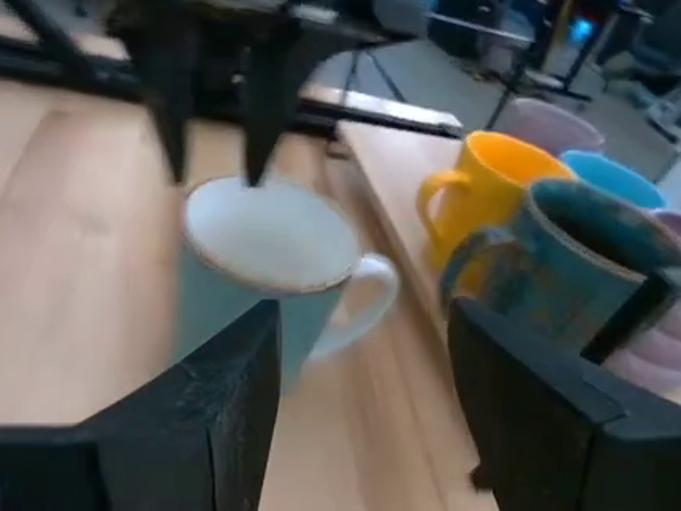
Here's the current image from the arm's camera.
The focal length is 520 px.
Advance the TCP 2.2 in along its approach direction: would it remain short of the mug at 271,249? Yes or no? yes
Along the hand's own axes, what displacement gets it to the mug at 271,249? It's 0.036 m to the left, 0.043 m down and 0.140 m forward in the gripper's frame.
